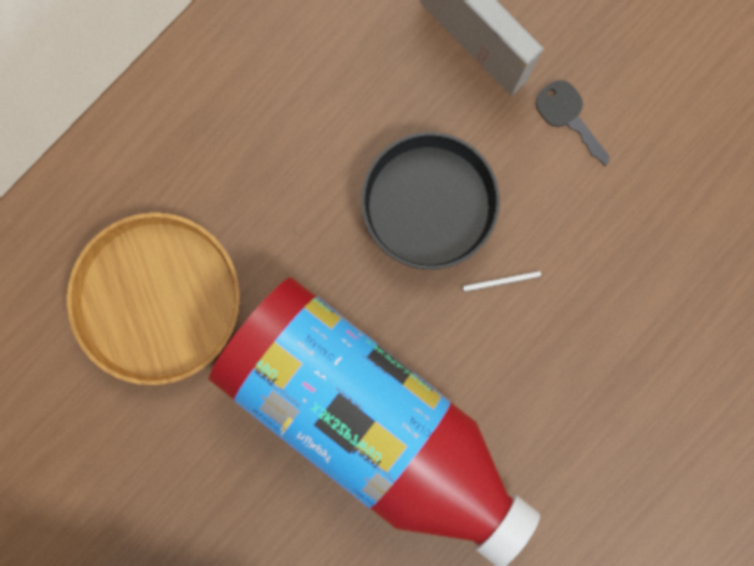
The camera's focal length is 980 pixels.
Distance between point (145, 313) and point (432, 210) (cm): 15 cm
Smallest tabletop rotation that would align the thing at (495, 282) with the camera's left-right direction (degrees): 11°
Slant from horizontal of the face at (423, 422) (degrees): 31°
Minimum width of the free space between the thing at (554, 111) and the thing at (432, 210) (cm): 4 cm
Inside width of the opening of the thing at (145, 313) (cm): 8 cm
